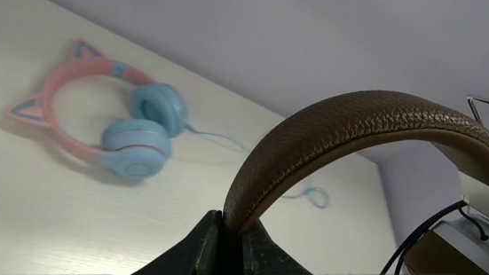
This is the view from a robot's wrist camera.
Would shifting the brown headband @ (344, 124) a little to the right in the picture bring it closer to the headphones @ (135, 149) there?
no
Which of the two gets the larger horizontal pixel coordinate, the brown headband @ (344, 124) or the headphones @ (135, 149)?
the brown headband
